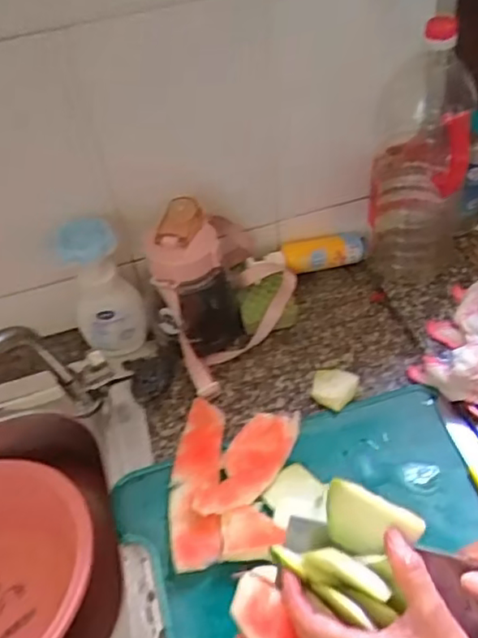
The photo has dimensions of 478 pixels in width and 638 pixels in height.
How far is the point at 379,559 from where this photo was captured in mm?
429

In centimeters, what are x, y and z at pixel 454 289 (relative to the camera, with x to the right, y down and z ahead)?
(27.4, -3.8, 77.0)

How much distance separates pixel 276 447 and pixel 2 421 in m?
0.34

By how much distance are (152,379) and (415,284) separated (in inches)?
13.89

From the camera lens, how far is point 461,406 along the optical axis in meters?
0.67

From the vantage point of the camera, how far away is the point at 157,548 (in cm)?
61.8

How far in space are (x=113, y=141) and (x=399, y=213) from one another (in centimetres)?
37.6

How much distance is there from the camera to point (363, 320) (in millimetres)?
775

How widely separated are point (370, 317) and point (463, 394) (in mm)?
161

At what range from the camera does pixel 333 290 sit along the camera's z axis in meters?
0.81

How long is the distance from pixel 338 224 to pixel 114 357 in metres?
0.34

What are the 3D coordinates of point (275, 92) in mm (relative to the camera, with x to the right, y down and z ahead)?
(38, -234, 630)

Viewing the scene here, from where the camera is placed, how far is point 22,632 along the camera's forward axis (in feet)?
2.29

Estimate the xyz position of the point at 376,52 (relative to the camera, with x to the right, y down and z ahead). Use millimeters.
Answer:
(144, -278, 630)

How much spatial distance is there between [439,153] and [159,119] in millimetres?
335

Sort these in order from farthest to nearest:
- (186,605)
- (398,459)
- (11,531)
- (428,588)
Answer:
(11,531) → (398,459) → (186,605) → (428,588)

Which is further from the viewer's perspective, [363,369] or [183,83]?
[363,369]

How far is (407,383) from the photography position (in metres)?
0.71

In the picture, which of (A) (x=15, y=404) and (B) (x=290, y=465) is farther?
(A) (x=15, y=404)

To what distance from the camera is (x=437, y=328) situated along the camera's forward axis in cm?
72.6

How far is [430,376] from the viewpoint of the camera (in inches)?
27.32

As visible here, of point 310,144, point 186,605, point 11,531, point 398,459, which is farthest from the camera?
point 11,531

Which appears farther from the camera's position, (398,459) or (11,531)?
(11,531)
